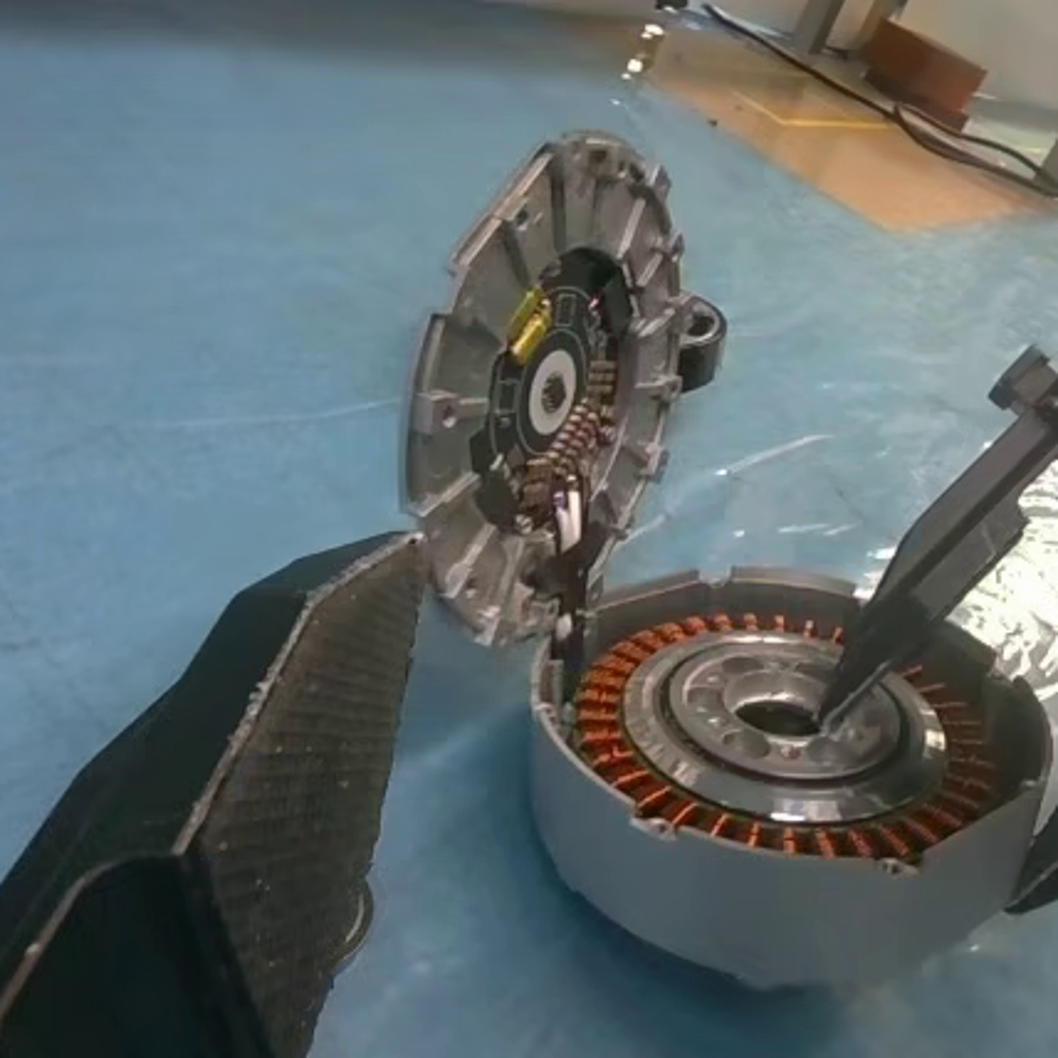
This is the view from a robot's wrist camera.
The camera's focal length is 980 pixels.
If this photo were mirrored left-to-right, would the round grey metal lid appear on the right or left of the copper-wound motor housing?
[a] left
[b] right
[b]
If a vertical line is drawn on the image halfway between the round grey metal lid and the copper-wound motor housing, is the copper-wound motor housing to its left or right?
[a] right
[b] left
[a]
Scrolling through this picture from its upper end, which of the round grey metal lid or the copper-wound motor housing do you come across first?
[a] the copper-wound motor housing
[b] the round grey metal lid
[b]
